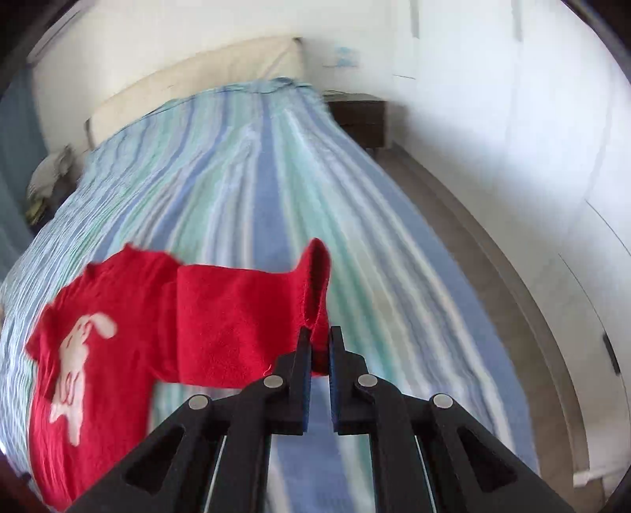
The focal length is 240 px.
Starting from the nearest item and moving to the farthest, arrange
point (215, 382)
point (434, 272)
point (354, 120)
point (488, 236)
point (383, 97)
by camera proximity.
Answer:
point (215, 382)
point (434, 272)
point (488, 236)
point (354, 120)
point (383, 97)

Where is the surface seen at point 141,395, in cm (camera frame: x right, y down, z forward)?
(-19.9, 13.7, 19.4)

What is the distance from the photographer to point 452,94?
2.640 ft

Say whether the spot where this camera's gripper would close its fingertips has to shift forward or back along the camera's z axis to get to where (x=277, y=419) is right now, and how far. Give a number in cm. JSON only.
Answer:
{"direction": "back", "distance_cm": 6.9}

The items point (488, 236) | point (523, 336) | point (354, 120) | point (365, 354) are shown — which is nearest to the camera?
point (365, 354)

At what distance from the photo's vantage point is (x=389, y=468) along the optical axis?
0.040m

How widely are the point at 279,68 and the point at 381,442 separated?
1.641m

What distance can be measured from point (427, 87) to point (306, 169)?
3.911ft

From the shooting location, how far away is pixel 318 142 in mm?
573

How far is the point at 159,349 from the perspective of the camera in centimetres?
22.4

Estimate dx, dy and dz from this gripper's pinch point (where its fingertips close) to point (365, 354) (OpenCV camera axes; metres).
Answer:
(0.042, 0.038, 0.083)

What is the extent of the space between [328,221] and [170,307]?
0.239 metres

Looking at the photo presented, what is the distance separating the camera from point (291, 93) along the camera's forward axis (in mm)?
1080

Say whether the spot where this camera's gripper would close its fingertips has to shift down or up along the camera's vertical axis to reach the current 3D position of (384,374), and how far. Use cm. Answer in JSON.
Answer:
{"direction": "down", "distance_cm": 5.4}

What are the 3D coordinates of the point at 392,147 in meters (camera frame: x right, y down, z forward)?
(0.578, -0.975, 1.651)

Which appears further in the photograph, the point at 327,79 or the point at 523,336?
the point at 327,79

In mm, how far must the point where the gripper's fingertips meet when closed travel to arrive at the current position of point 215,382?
119

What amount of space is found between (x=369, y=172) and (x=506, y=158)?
70.9cm

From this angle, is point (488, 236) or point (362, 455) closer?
point (362, 455)

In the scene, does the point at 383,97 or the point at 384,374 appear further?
the point at 383,97

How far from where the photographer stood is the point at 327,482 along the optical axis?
14.4 centimetres

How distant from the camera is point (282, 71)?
3.528 ft

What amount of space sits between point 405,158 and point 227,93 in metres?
1.252

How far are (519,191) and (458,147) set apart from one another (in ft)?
1.470

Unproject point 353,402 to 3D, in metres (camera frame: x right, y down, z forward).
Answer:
(0.011, 0.041, 0.069)

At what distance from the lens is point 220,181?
1.598 feet

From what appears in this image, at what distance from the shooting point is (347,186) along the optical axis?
383 mm
